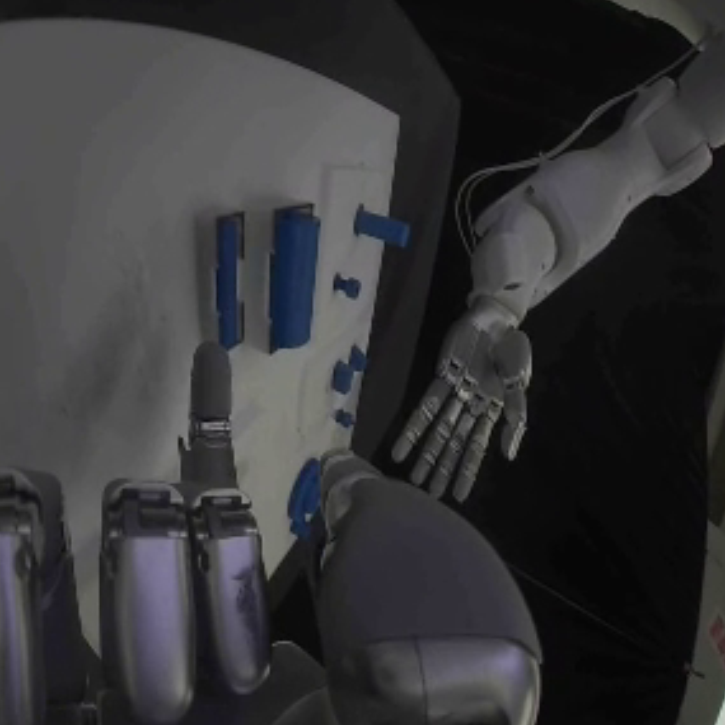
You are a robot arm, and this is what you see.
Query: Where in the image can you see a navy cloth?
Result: I can't tell, because I don't see any navy cloth.
Query: Let me check the distance from the block at (293, 276) to the point at (390, 179). In cm, please. Use a full sentence.
Result: The point at (390, 179) lies at a distance from the block at (293, 276) of about 23.8 centimeters.
